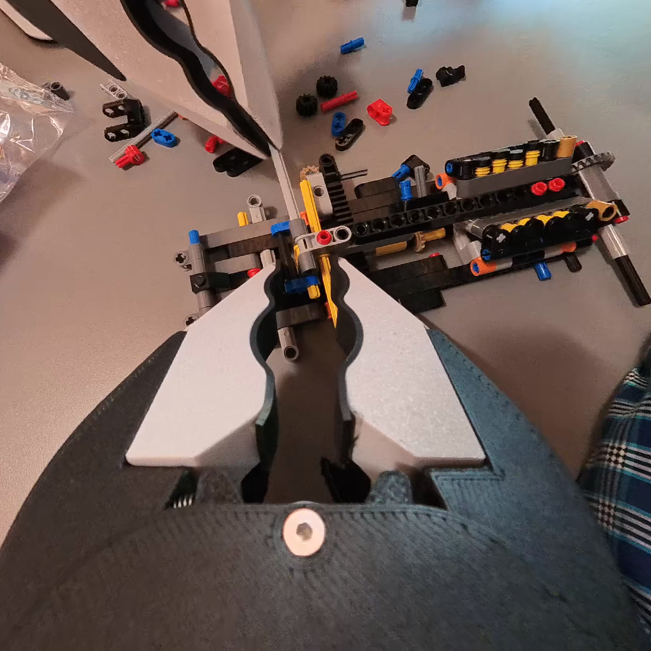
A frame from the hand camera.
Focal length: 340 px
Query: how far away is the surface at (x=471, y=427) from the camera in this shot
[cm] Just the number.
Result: 7
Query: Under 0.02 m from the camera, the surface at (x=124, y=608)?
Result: no
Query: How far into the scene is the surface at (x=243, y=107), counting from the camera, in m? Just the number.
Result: 0.13
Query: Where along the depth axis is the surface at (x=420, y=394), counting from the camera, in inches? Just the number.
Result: 3
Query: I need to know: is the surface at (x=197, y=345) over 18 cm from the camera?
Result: no
